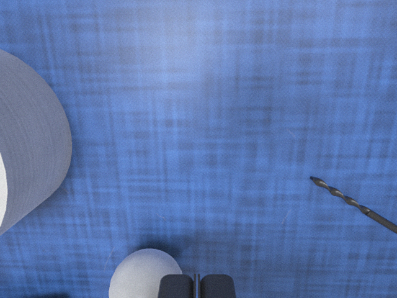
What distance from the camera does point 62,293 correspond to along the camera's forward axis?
0.574 feet

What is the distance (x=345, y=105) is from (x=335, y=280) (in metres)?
0.11

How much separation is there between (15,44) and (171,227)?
12.4 centimetres

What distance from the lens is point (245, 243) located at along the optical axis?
157mm

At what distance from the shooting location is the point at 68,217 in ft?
0.52

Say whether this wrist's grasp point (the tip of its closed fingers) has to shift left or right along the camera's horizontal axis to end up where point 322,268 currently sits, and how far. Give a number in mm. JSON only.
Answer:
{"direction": "right", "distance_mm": 75}

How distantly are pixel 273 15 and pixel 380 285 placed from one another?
0.546 feet

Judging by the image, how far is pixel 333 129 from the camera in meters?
0.14

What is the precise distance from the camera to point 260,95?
13.2 centimetres

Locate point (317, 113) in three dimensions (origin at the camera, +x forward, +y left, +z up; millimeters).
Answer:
(133, -59, 17)

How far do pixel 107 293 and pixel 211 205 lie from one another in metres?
0.09

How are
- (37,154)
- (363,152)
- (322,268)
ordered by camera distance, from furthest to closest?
1. (322,268)
2. (363,152)
3. (37,154)

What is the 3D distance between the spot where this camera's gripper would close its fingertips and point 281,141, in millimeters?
78

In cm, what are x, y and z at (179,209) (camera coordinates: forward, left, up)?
(15.3, 1.1, -3.5)

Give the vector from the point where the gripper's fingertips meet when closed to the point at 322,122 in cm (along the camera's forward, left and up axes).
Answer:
(2.5, -6.3, 6.8)

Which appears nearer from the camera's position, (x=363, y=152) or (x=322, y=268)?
(x=363, y=152)

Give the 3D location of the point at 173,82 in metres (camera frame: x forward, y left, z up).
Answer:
(0.132, 0.012, 0.033)

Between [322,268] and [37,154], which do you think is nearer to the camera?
[37,154]

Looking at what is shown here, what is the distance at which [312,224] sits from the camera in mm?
151

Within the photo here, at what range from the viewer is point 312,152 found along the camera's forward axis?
0.14 metres

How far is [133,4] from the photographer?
12.2cm

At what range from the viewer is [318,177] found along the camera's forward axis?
14.3 centimetres

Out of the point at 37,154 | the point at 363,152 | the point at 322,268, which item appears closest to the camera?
the point at 37,154

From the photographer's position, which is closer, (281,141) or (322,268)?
(281,141)

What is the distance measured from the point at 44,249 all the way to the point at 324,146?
0.571 ft

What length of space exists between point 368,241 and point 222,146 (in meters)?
0.10
